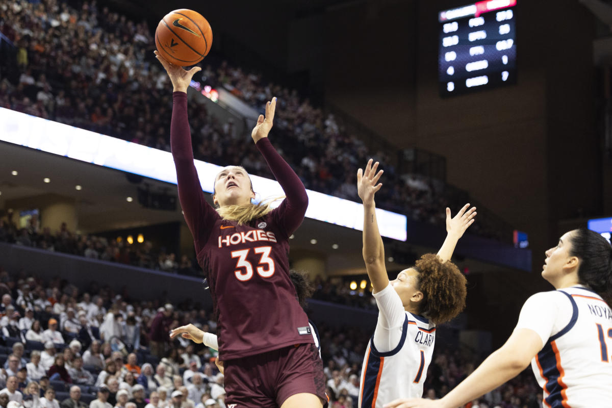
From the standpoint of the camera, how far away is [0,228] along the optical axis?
15.5 meters

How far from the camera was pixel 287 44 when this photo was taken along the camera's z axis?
31703mm

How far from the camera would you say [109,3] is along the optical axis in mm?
23766

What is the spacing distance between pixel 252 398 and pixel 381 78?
27.3 metres

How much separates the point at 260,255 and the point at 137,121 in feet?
46.9

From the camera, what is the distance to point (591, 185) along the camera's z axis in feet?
87.0

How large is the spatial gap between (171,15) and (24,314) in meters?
9.76

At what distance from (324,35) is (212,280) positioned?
28.8 metres

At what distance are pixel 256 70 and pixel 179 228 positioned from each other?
27.9 feet

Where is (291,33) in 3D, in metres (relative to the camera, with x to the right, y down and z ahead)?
(-0.62, -7.23, 31.80)

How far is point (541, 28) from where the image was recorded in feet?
84.3

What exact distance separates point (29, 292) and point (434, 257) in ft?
35.4

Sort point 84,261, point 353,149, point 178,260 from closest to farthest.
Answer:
point 84,261, point 178,260, point 353,149

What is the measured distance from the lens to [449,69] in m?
21.5

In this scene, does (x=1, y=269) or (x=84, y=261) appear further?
(x=84, y=261)

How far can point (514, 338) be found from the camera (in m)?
2.46

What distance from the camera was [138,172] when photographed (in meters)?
15.8

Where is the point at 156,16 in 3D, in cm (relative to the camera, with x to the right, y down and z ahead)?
(-510, -641, 2566)

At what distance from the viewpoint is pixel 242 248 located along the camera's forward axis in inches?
127

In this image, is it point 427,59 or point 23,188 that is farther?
point 427,59

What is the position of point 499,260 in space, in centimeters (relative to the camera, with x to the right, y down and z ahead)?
(610, 178, 2366)

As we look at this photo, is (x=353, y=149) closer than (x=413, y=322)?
No

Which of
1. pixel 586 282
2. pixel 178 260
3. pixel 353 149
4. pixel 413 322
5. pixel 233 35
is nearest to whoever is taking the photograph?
pixel 586 282
